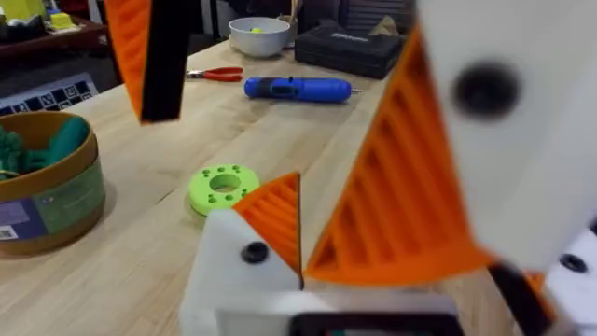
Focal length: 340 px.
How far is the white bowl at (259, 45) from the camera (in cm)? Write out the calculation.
True size ≈ 13.9 cm
Edge pixels: (230, 36), (287, 36)
Size in pixels = 287 - 230 = 57 px
Distance = focal length × true size / size in pixels = 340 × 13.9 / 57 = 82.9 cm
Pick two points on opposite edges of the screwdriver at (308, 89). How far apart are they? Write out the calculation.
True size ≈ 24.8 cm
Edge pixels: (244, 87), (361, 91)
Size in pixels = √((361 - 244)² + (91 - 87)²) = 117 px
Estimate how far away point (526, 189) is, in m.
0.06
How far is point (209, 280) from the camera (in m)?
0.10
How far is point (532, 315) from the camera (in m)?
0.17
